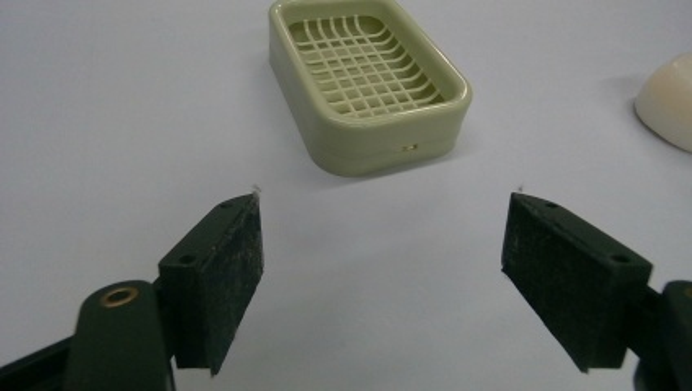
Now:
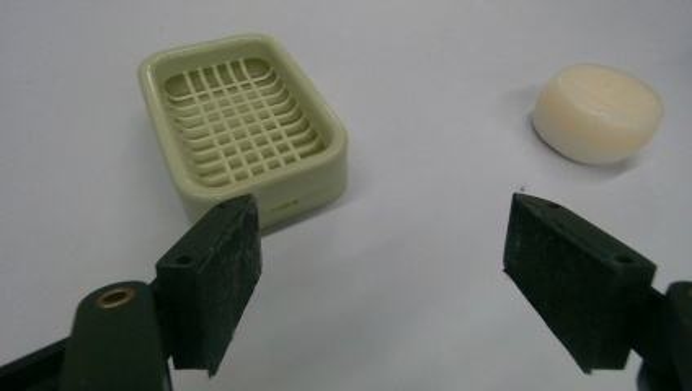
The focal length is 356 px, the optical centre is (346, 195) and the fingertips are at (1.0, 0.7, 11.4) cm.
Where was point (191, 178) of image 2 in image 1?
[329, 106]
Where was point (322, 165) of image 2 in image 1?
[444, 113]
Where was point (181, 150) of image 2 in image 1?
[315, 83]
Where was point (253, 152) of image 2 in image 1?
[374, 97]
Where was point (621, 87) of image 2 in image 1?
out of view
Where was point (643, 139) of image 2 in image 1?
out of view
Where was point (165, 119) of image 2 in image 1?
[299, 55]
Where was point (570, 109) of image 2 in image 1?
[687, 92]
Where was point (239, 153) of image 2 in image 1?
[361, 97]
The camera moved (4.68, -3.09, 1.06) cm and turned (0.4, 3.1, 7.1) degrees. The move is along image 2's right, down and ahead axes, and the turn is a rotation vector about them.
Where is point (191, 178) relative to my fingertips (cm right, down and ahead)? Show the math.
Same point in image 1: (329, 106)
Lens distortion: small
Corrected for the turn = (329, 106) rotated by (-0.4, -3.1, -7.1) degrees = (299, 112)
Shift in x = 299 - 191 = 108 px
Pixels from centre = 299 - 346 = -47 px
Depth = (focal length * move right - pixels from centre * move ahead) / shift = (356 * 4.68 - (-47) * 1.06) / 108 = (1666.08 - (-49.82)) / 108 = 1715.9 / 108 = 15.9 cm
Right of the camera = (x - centre x) * depth / focal length = (191 - 346) * 15.9 / 356 = -6.9 cm
Down from the camera = (y - centre y) * depth / focal length = (178 - 195) * 15.9 / 356 = -0.8 cm
Offset = (right, down, depth) - fingertips = (-6.9, -0.8, 15.9) - (1.0, 0.7, 11.4) = (-7.9, -1.5, 4.5) cm
If I closed now, would that point be between the fingertips? no
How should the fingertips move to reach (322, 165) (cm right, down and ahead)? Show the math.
Same point in image 1: (444, 113)
Lens distortion: small
Corrected for the turn = (444, 113) rotated by (-0.4, -3.1, -7.1) degrees = (413, 106)
Shift in x = 413 - 322 = 91 px
Pixels from centre = 413 - 346 = 67 px
Depth = (focal length * move right - pixels from centre * move ahead) / shift = (356 * 4.68 - 67 * 1.06) / 91 = (1666.08 - 71.02) / 91 = 1595.06 / 91 = 17.5 cm
Right of the camera = (x - centre x) * depth / focal length = (322 - 346) * 17.5 / 356 = -1.2 cm
Down from the camera = (y - centre y) * depth / focal length = (165 - 195) * 17.5 / 356 = -1.5 cm
Offset = (right, down, depth) - fingertips = (-1.2, -1.5, 17.5) - (1.0, 0.7, 11.4) = (-2.2, -2.2, 6.1) cm
If I closed now, would that point be between the fingertips? no
